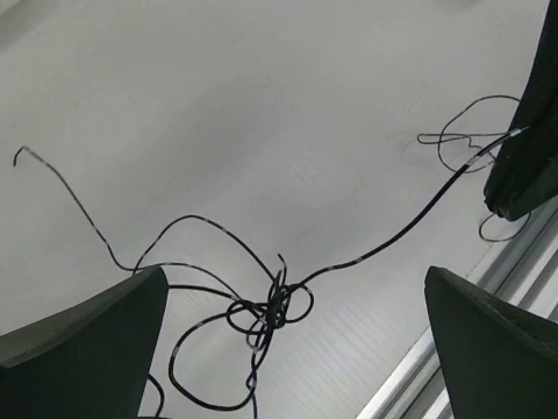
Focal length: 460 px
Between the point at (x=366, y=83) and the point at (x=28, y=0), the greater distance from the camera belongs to the point at (x=366, y=83).
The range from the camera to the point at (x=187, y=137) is 33.6 centimetres.
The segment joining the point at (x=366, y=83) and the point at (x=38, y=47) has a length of 24.9 centimetres.
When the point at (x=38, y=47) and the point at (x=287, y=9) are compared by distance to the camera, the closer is the point at (x=38, y=47).
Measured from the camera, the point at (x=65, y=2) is 33.3 centimetres away.
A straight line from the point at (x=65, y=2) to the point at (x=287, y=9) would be 16.8 centimetres long.
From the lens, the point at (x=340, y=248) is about 34.9 centimetres away.
